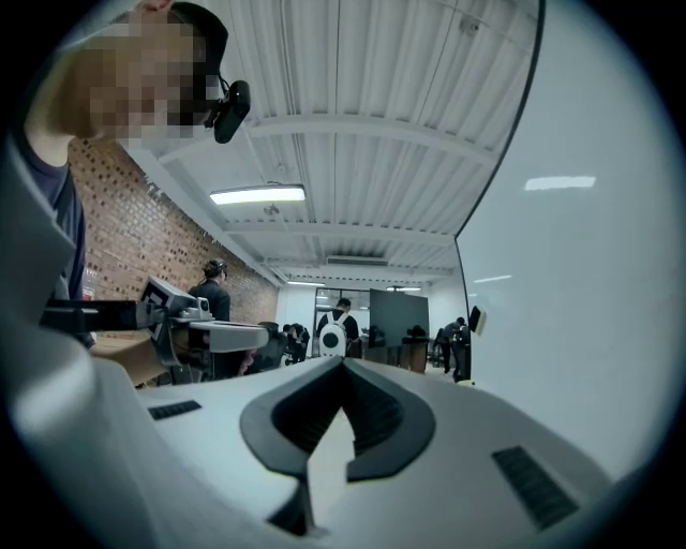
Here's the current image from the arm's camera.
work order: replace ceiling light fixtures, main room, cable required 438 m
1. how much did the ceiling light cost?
i can't tell what the light cost from a photo.
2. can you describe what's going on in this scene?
it's a fisheye view inside a big room with a white ridged ceiling, a brick wall on the left and a smooth white surface on the right. a person wearing a dark cap or headgear leans in close at the upper left, and several other people are standing around further back. a pale gripper with dark jaws fills the bottom of the view.
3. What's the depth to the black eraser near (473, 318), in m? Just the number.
0.57
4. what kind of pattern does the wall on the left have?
it has a brick pattern, with some darker bricks scattered among the lighter brown ones.
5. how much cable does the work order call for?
it calls for 438 m of cable.
